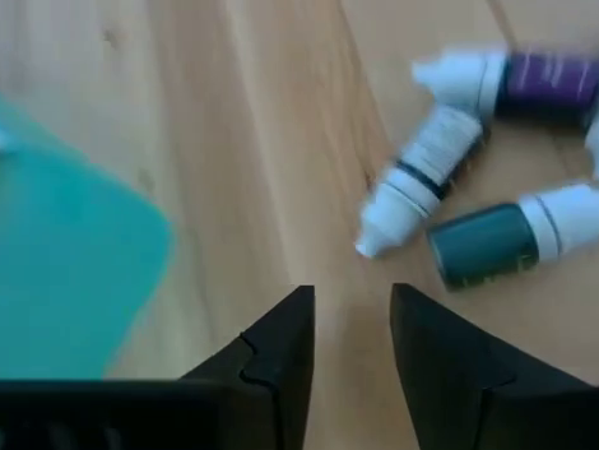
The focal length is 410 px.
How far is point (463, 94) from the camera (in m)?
0.12
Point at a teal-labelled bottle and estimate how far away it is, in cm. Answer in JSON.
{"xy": [487, 242], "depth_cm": 10.1}
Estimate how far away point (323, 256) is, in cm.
13.4
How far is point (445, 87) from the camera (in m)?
0.12
